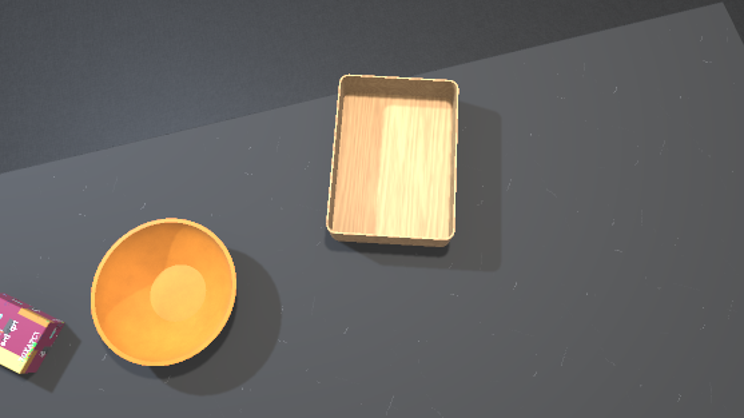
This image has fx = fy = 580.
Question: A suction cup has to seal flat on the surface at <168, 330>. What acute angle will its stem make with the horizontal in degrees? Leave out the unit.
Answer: 51

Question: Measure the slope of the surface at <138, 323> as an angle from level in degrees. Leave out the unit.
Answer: 41

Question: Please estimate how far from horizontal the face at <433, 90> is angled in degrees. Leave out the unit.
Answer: 89

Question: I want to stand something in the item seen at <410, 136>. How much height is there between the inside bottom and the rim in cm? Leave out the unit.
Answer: 5.5

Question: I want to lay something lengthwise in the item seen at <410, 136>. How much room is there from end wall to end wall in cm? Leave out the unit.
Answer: 20.8

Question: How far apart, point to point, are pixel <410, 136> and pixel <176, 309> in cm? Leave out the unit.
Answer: 37.6

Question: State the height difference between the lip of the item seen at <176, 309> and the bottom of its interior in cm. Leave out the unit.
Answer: 4.9

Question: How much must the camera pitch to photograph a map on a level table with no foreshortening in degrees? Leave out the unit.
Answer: 12

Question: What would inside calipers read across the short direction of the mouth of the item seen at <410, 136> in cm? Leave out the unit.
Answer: 15.3

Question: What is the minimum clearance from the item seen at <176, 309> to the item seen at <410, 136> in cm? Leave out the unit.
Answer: 12.0

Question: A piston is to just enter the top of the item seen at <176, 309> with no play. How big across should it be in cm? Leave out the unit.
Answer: 16.2

